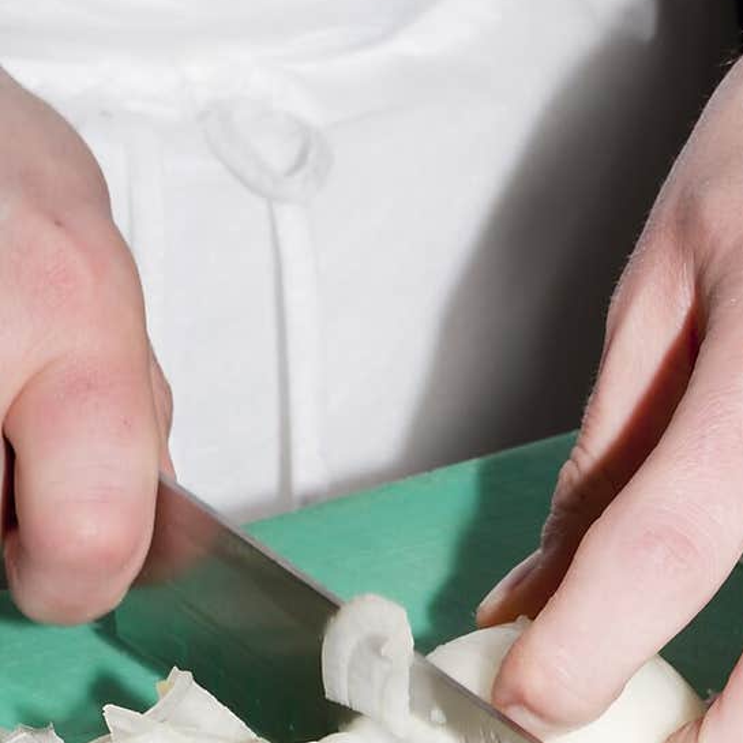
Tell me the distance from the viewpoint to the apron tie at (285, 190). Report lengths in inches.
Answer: 36.1
